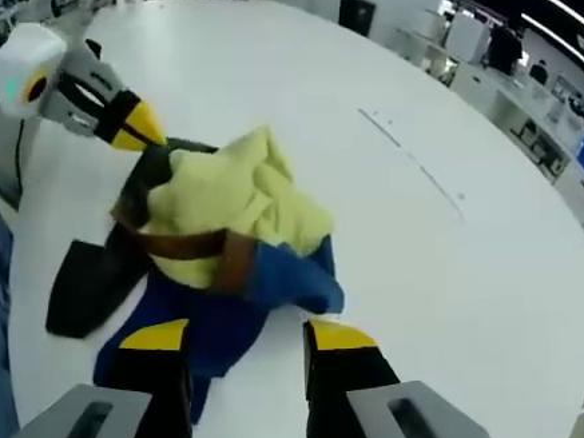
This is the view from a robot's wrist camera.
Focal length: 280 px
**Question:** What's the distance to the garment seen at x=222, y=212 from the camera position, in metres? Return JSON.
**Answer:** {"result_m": 0.192}

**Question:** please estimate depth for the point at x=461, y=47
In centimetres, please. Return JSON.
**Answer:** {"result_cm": 169.9}

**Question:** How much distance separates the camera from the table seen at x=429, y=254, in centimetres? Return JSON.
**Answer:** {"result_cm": 30.9}

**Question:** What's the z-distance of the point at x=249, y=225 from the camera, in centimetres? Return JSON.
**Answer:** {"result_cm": 19.1}

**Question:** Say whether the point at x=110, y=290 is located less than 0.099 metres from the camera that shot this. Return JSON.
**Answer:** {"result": false}

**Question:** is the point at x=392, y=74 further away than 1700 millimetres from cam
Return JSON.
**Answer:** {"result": false}

